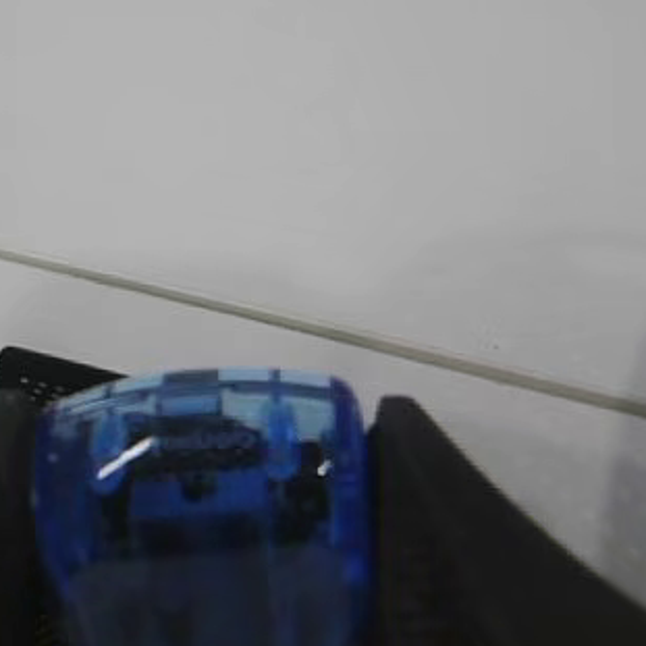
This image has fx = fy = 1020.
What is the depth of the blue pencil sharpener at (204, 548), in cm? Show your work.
True size ≈ 3.5 cm
Opposite edges: (41, 559), (373, 538)
Size in pixels = sqrt((373 - 41)^2 + (559 - 538)^2) = 333 px
Distance = focal length * true size / size in pixels = 1020 * 3.5 / 333 = 10.7 cm
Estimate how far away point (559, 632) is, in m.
0.071
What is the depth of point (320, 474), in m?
0.105
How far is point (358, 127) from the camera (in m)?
0.342
